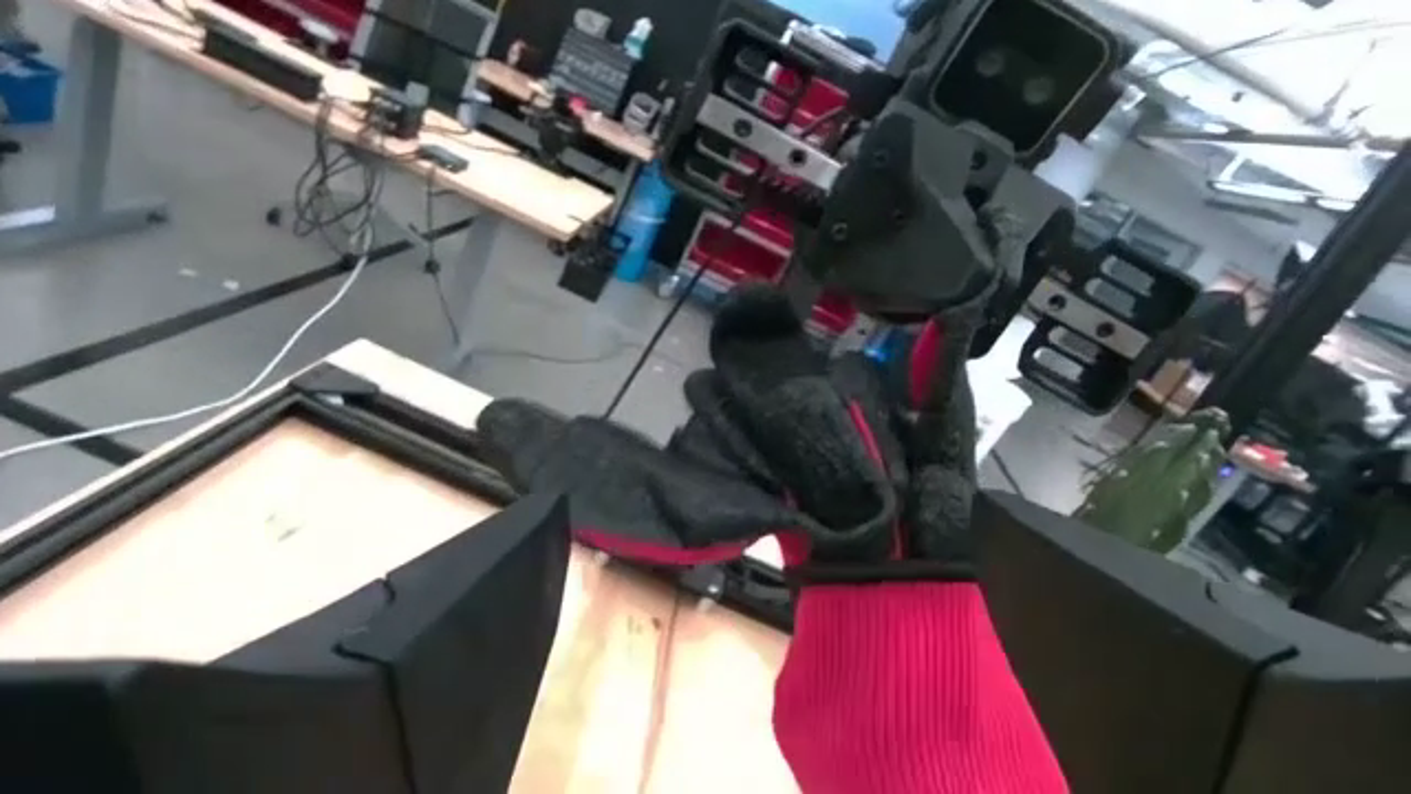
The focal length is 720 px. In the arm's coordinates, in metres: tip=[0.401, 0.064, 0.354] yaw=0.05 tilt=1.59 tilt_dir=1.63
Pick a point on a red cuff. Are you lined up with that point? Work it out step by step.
Red cuff: at (894, 671)
Where the gripper would land if lowered straight down: below the image
Offset right in the image ≈ 0.052 m
Offset up in the image ≈ 0.035 m
Image right, in the arm's axes = (cos(yaw), sin(yaw)) = (cos(0.05), sin(0.05)) = (0.999, 0.050)
Image up, in the arm's axes = (-sin(yaw), cos(yaw)) = (-0.050, 0.999)
Move = offset right · image right + offset up · image up = 0.052 · (0.999, 0.050) + 0.035 · (-0.050, 0.999) = (0.050, 0.038) m
New position = tip + move = (0.401, 0.064) + (0.050, 0.038) = (0.451, 0.102) m
Length of the move = √(0.050² + 0.038²) = 0.063 m
Lined up (within 0.02 m)? 0.063 ≥ 0.02, so no
